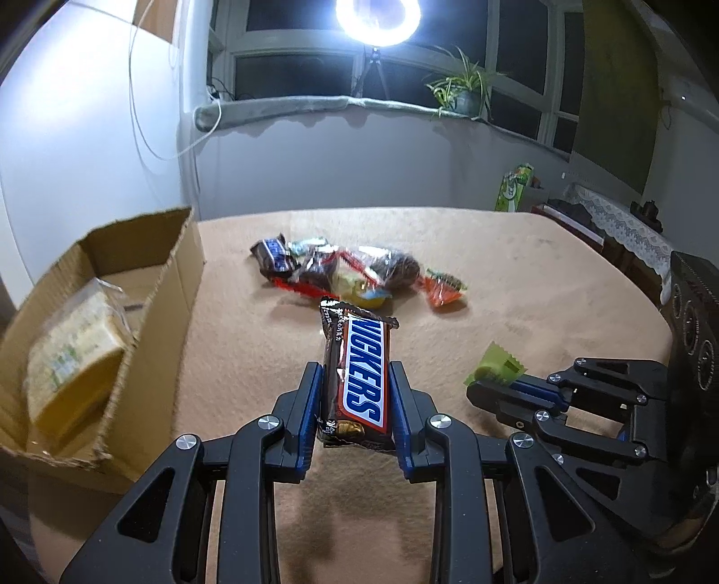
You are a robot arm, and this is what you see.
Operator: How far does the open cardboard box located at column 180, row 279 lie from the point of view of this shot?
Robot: 17.7 cm
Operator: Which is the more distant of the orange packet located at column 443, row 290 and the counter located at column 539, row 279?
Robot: The counter
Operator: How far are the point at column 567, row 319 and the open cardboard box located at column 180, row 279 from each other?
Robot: 36.4 cm
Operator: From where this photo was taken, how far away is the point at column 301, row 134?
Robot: 65.1 cm
